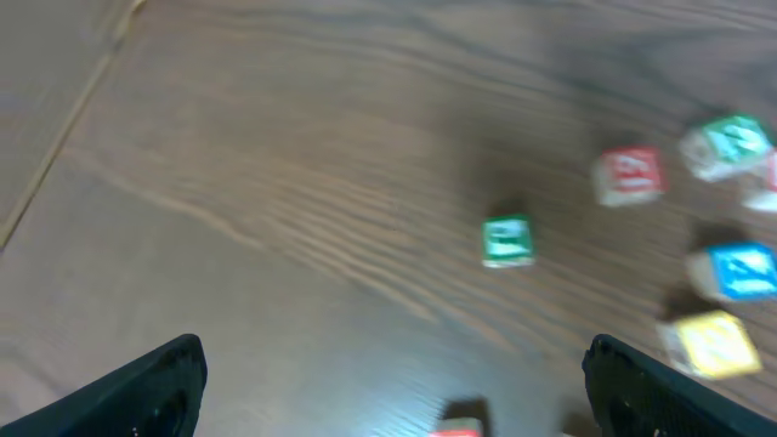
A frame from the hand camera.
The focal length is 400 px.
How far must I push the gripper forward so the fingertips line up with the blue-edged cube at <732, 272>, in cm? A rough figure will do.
12 cm.
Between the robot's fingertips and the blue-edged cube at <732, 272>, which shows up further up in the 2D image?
The blue-edged cube at <732, 272>.
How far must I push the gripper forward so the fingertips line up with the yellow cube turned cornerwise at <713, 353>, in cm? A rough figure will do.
10 cm.
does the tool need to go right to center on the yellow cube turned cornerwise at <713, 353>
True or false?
True.
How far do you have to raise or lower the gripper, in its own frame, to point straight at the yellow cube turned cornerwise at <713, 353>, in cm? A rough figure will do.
10 cm down.
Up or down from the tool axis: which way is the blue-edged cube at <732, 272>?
Down.
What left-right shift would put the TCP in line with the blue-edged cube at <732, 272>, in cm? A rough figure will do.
20 cm right.
